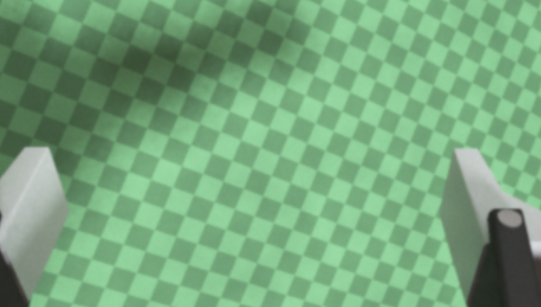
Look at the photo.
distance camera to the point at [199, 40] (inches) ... 11.4
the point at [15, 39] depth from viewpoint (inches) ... 10.5
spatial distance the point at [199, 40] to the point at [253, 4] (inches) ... 1.4
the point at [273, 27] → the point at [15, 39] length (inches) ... 5.0
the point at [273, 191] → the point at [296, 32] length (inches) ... 3.4
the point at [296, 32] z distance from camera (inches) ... 11.9
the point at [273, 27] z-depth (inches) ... 11.8
